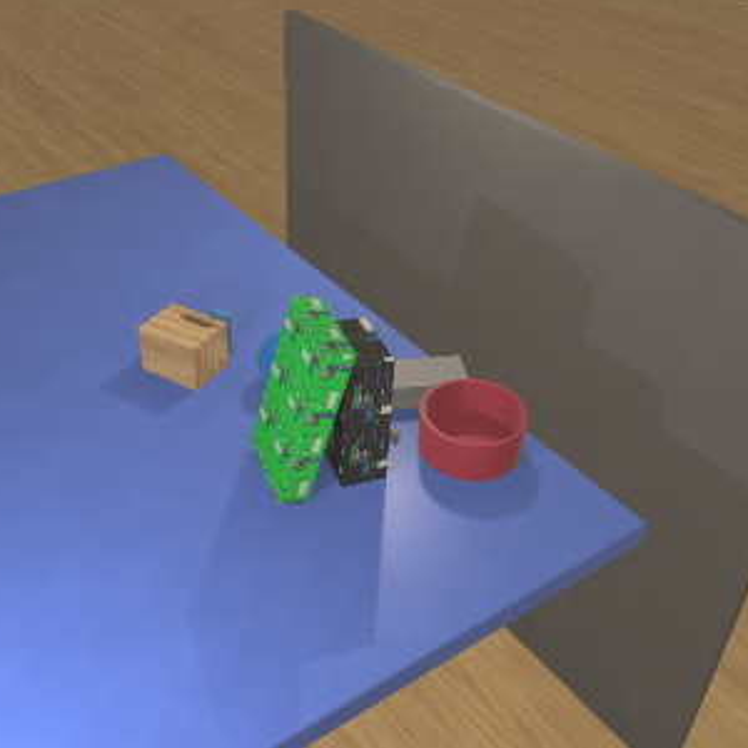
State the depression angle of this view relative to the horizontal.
37°
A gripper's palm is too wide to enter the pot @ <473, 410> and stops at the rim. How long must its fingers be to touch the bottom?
0.046 m
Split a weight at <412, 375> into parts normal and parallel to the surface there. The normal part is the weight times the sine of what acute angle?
88°
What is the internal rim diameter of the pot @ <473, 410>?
0.103 m
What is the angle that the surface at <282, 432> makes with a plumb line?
15°
